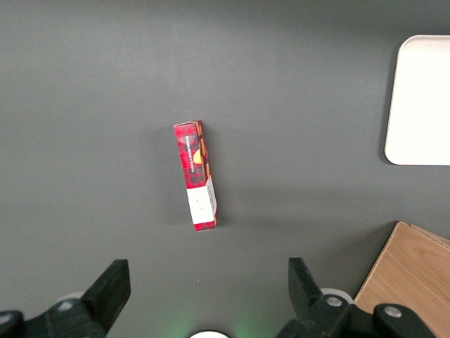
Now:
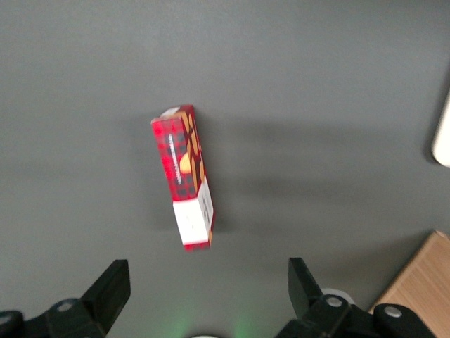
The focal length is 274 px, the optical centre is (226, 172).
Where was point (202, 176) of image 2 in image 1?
[208, 174]
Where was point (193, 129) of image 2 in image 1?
[202, 137]
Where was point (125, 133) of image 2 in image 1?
[148, 143]
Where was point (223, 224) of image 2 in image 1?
[224, 220]
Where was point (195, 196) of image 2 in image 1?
[204, 184]
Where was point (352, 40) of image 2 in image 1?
[316, 73]
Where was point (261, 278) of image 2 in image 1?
[258, 270]
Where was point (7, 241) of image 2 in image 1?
[40, 238]
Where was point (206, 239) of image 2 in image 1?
[212, 221]
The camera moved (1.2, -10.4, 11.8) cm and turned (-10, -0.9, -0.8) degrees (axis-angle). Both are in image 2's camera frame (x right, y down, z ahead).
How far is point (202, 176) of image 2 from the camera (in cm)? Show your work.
Match in image 1: (208, 174)
Lens distortion: small
With the camera's turn undone = (208, 174) rotated by (10, 0.9, 0.8) degrees = (212, 126)
Shift in y = 126 − 176 = -50 px
Pixels from centre = 126 − 172 = -46 px
Depth = (focal length × move down − pixels from centre × move ahead) / shift = (274 × (-10.4) − (-46) × 11.8) / (-50) = (-2849.6 − (-542.8)) / (-50) = -2306.8 / (-50) = 46.1 cm
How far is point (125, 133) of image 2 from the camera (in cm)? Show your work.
Match in image 1: (148, 143)
Lens distortion: small
With the camera's turn undone = (148, 143) rotated by (10, 0.9, 0.8) degrees = (151, 92)
Shift in y = 92 − 133 = -41 px
Pixels from centre = 92 − 172 = -80 px
Depth = (focal length × move down − pixels from centre × move ahead) / shift = (274 × (-10.4) − (-80) × 11.8) / (-41) = (-2849.6 − (-944)) / (-41) = -1905.6 / (-41) = 46.5 cm
